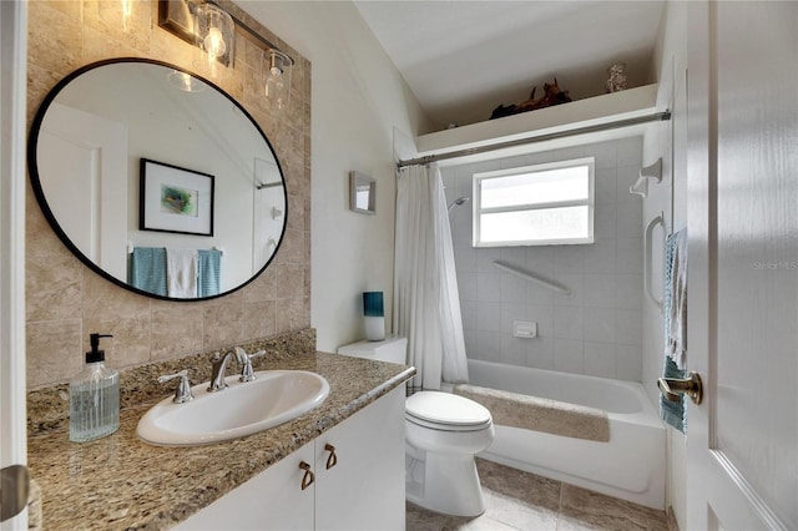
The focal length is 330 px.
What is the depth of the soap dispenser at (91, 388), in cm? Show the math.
Endpoints: (95, 333), (94, 440)
Physical size ~ 24.6 cm
Size in pixels = sqrt((95 - 94)**2 + (440 - 333)**2) = 107 px
Distance from the camera = focal length * physical size / size in pixels = 330 * 24.6 / 107 = 75.9 cm
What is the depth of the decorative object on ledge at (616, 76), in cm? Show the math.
Endpoints: (616, 63), (616, 92)
Physical size ~ 17.7 cm
Size in pixels = 92 - 63 = 29 px
Distance from the camera = focal length * physical size / size in pixels = 330 * 17.7 / 29 = 201.4 cm
